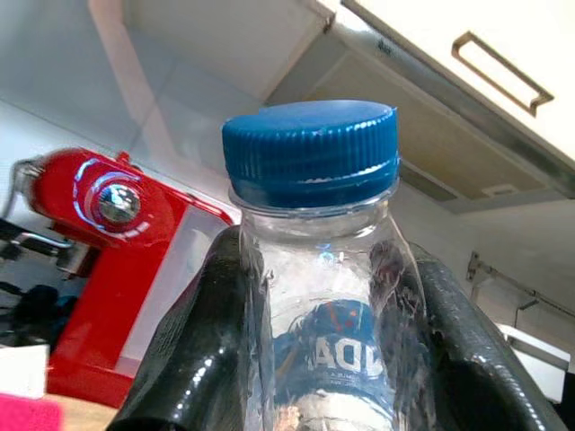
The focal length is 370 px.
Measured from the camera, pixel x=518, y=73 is 21.9 in away.
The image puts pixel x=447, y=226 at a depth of 36.0 in.
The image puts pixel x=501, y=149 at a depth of 24.6 in.
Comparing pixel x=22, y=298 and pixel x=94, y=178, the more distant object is pixel x=22, y=298.
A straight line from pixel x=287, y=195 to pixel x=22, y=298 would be 24.7 in long.
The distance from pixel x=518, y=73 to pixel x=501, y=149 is 4.9 in.
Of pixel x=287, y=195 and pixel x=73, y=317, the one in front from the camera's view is pixel x=287, y=195.
